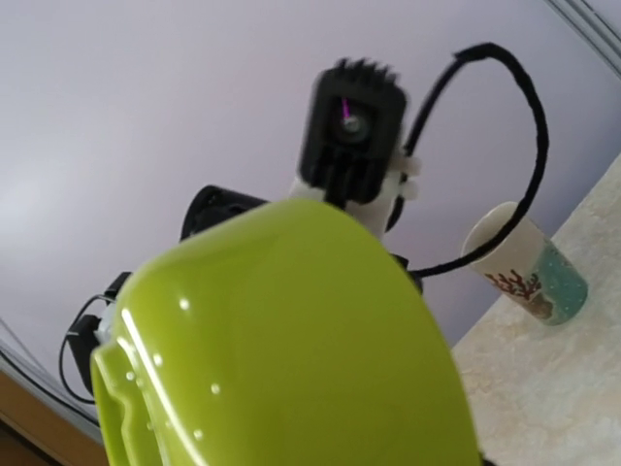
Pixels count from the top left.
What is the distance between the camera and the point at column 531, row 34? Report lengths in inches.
~26.4 inches
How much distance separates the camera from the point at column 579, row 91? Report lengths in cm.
~69.0 centimeters
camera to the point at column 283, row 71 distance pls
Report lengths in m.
~0.685 meters
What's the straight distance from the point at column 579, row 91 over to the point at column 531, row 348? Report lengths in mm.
~406 millimeters
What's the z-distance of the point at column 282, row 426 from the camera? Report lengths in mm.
~72 millimeters
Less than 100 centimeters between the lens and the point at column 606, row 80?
Yes
